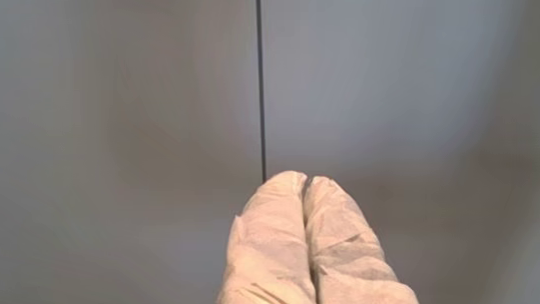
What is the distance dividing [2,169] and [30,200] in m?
0.058

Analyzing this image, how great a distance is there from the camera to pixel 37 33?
2.316 feet

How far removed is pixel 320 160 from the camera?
0.777 m

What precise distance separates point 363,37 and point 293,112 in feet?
0.381

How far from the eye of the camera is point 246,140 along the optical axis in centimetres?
77.2

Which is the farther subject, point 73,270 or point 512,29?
point 73,270

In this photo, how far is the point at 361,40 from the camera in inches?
26.68

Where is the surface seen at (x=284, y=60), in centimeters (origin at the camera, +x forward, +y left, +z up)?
(70.1, -1.4, 9.3)

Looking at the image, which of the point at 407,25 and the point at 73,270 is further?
the point at 73,270

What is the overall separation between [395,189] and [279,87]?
0.637 ft

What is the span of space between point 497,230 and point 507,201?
0.163 feet

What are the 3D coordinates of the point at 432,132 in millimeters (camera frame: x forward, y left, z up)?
(737, -178, 20)

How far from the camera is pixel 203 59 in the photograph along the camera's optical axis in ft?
2.325

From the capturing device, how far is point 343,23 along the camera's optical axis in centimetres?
66.9

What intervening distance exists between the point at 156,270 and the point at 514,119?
1.718 feet

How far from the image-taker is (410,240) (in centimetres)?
84.3

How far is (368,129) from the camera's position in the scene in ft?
2.437

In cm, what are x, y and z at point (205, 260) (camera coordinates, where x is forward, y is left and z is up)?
(91.4, 9.3, -15.4)

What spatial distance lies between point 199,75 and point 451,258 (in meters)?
0.407

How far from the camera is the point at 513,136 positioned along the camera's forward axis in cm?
72.7
